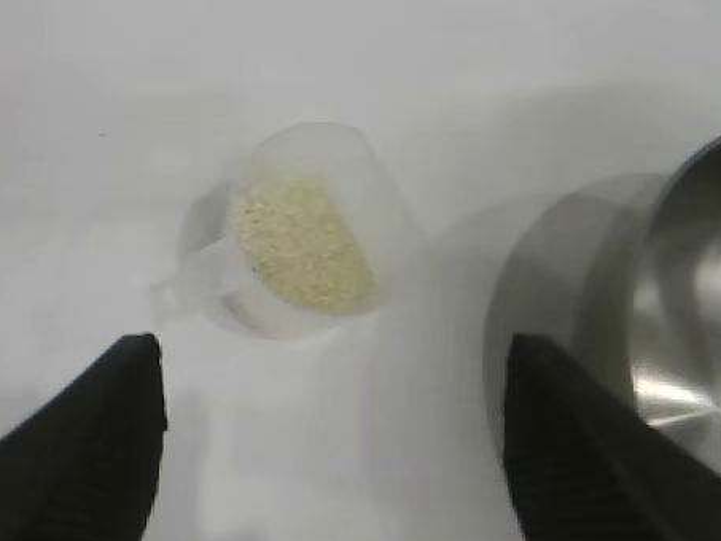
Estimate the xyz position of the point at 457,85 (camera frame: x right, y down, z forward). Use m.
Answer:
(0.047, -0.091, 0.397)

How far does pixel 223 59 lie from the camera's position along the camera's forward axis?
36.2cm

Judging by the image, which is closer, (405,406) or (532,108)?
(405,406)

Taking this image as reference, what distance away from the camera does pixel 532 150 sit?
0.401 metres

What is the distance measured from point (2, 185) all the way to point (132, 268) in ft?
0.198

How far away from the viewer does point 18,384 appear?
30.6cm

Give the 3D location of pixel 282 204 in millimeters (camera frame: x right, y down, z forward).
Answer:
(-30, -25, 311)

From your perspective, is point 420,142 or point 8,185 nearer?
point 8,185

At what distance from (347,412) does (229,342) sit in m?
0.056

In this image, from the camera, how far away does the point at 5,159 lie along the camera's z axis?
0.323m

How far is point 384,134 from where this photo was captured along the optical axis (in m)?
0.377

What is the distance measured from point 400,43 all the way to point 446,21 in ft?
0.099

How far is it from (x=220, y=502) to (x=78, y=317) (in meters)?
0.089

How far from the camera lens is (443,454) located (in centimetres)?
34.7

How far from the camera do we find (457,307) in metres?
0.367

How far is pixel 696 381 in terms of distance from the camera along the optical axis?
38.7 cm

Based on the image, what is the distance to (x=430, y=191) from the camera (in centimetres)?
37.8

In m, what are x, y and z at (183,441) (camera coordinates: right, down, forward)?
(-0.067, 0.065, 0.318)

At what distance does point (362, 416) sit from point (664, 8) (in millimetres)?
286

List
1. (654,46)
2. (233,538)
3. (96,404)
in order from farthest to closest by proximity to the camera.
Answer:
(654,46), (233,538), (96,404)

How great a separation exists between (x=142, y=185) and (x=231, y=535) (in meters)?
0.142

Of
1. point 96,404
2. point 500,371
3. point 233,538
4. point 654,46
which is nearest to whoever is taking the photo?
point 96,404
